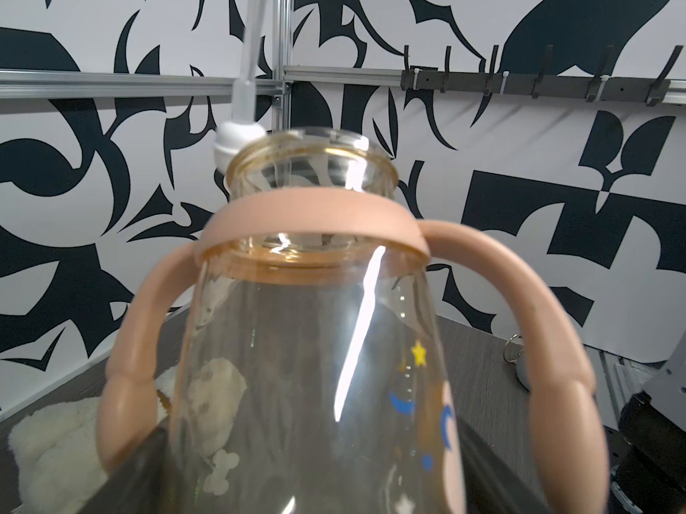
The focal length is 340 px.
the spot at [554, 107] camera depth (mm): 632
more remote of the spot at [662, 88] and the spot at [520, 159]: spot at [520, 159]
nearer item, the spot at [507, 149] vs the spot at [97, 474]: spot at [97, 474]
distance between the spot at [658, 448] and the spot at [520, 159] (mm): 460
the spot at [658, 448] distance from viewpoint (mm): 392
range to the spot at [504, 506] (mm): 66
